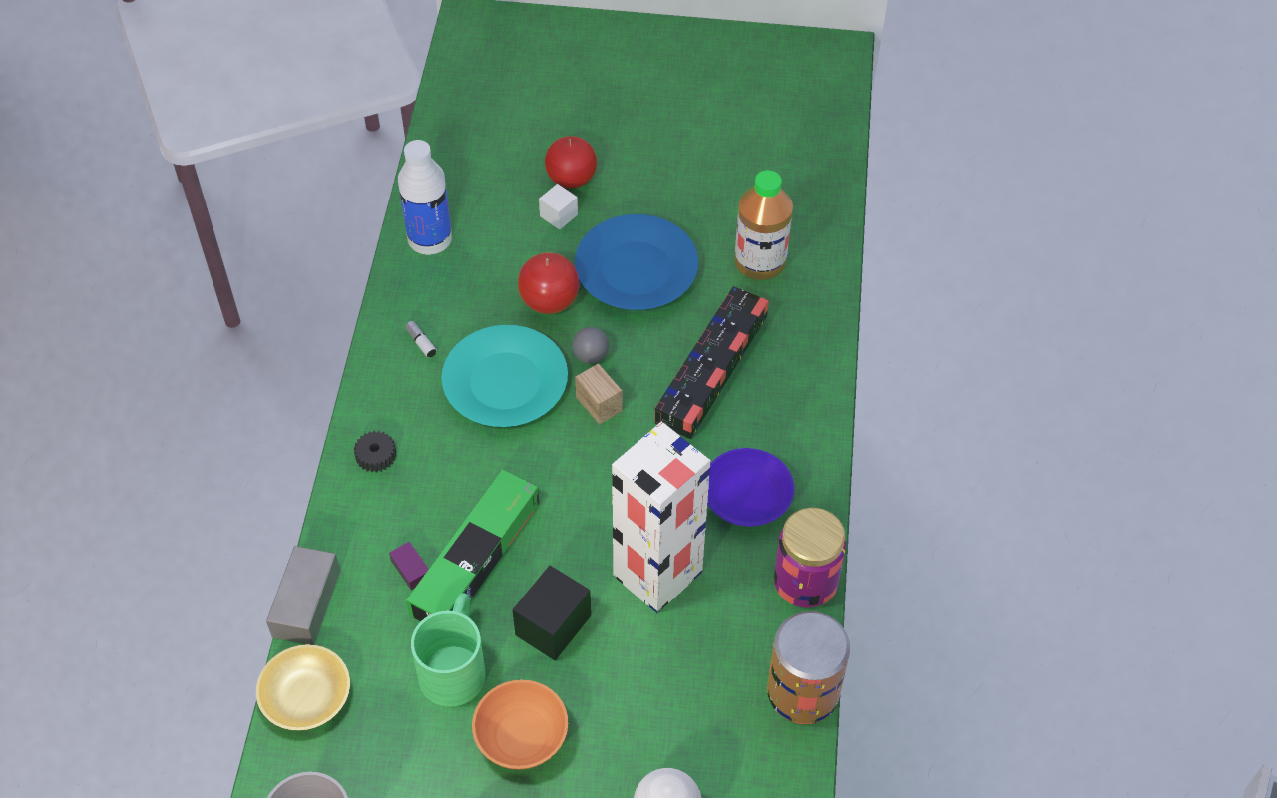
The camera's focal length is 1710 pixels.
Q: Please determine whether the can at column 808, row 667 is closer to the camera than the plate at column 504, row 375.
(A) Yes (B) No
A: A
Q: Guess how far the bowl at column 520, row 724 is from the lens.
(A) 3 feet (B) 6 feet
A: B
Q: What's the camera depth reading for the spot at column 540, row 358?
(A) 14 feet (B) 7 feet
A: B
Q: So how far away from us is the spot at column 852, row 515 in this picture?
(A) 10 feet (B) 18 feet
A: A
Q: Check if the spot at column 835, row 311 is closer to camera than the spot at column 309, row 602.
(A) Yes (B) No
A: B
Q: Which one's nearer, the mug at column 449, row 655 or the spot at column 1243, row 337?
(A) the spot at column 1243, row 337 (B) the mug at column 449, row 655
A: B
Q: What is the distance between the camera and the spot at column 1032, row 711?
(A) 9 feet (B) 40 feet (C) 19 feet (D) 4 feet
A: A
Q: please estimate depth for the spot at column 698, row 552
(A) 16 feet (B) 10 feet (C) 6 feet (D) 4 feet
A: C
